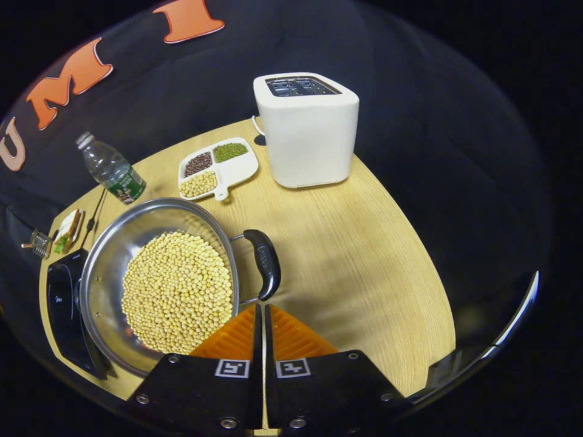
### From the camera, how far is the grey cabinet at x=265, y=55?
not in frame

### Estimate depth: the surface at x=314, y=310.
about 193 millimetres

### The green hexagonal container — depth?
not in this picture

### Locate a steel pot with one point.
x=105, y=267

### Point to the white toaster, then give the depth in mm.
x=307, y=130, 214 millimetres

